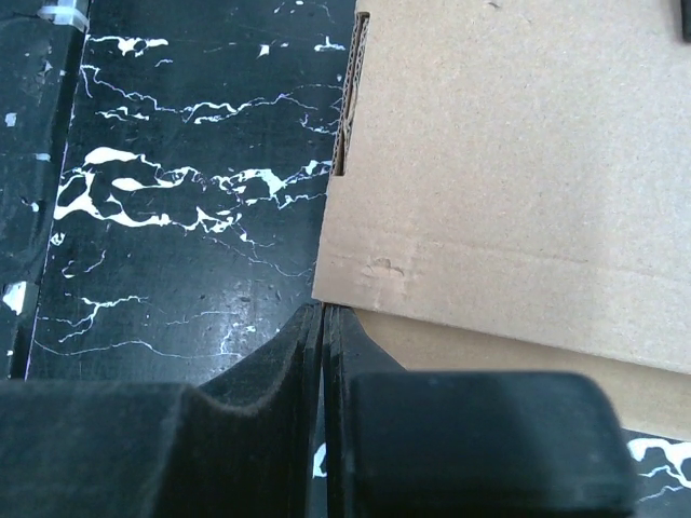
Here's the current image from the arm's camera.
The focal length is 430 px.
How far apart are the surface at (454,23) and the surface at (400,251) in real space, point to point in inches? Round it. Just the number.
Answer: 3
Find out if the surface at (454,23) is farther than 10 inches from the camera
True or false?
Answer: False
Which has the larger distance to the camera, the surface at (510,377) or the surface at (400,251)?
Answer: surface at (400,251)
